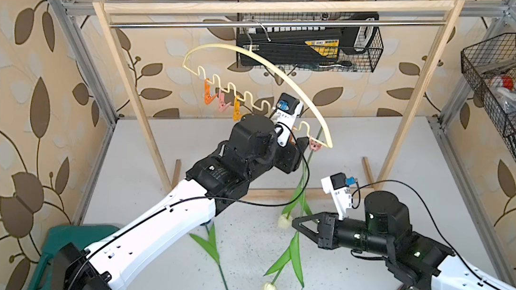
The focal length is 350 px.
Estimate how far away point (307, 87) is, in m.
1.146
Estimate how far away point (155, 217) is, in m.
0.481
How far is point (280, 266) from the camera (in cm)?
73.1
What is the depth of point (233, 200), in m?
0.555
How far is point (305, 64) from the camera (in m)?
0.891
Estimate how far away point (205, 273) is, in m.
0.890
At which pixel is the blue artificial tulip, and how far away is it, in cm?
(209, 243), 92.5 cm
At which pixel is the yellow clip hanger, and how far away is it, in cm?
(211, 84), 79.6 cm
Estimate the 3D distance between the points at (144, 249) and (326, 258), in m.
0.582
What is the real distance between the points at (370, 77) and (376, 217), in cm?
67.4
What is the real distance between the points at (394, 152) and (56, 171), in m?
0.895
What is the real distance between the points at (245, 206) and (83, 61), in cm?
81.6
